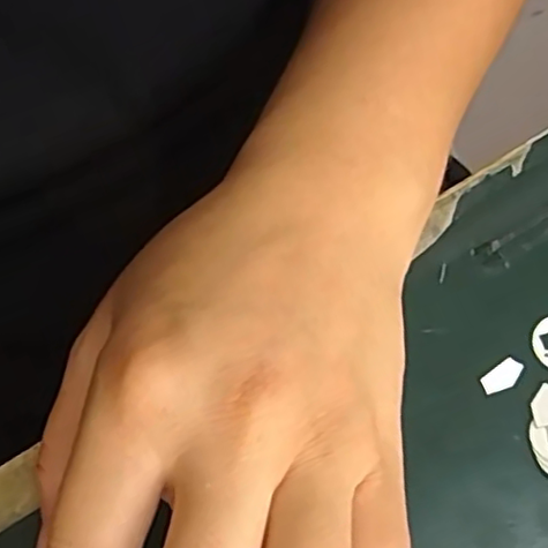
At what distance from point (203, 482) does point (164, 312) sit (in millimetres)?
38

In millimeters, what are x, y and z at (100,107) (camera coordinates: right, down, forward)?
(-55, -51, 235)

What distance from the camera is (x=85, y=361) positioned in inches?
7.19

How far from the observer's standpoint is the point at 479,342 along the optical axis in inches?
8.27

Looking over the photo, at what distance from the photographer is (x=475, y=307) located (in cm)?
21.6

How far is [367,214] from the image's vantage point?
7.47 inches

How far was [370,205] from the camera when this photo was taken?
19.1cm

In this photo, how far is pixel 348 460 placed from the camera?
15.0 centimetres

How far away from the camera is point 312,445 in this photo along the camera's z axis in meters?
0.15

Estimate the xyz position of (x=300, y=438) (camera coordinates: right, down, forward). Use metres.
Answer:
(0.005, 0.035, 0.144)

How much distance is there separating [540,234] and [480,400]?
0.192ft

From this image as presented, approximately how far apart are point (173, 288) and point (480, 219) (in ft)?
0.38

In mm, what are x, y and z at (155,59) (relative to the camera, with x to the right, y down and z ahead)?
(-37, -64, 230)

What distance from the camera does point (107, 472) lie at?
0.14m

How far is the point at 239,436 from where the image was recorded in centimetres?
13.8
